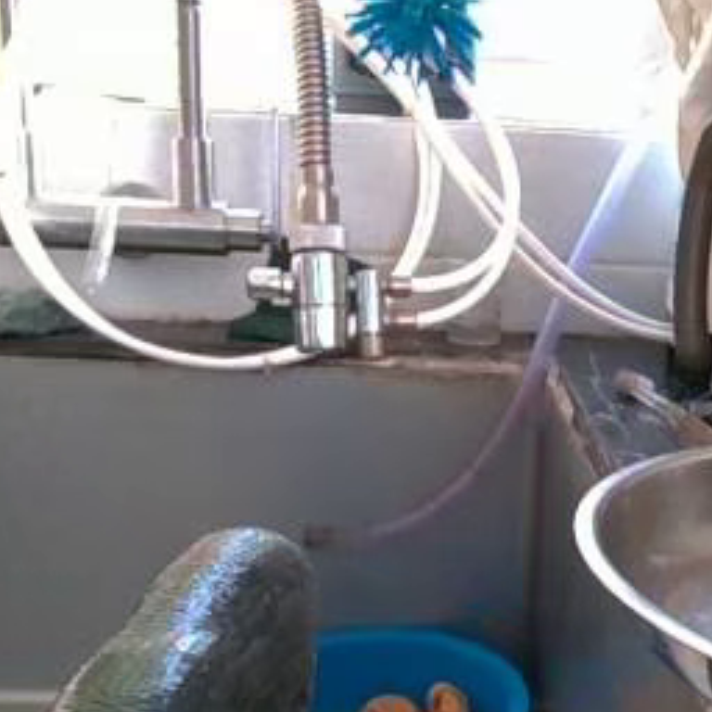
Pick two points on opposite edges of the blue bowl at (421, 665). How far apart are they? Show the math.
True span ≈ 4.5 cm
Edges: (421, 706), (422, 629)
Span in pixels = √((422 - 421)² + (706 - 629)²) = 77 px
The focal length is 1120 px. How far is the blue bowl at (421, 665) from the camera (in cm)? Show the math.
Distance from the camera = focal length · true span / span in pixels = 1120 · 4.5 / 77 = 65.5 cm
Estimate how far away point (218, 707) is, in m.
0.071
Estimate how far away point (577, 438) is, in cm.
51.5
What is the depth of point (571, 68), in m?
0.675
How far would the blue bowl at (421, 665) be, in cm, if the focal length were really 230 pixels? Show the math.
Distance from the camera = focal length · true span / span in pixels = 230 · 4.5 / 77 = 13.4 cm
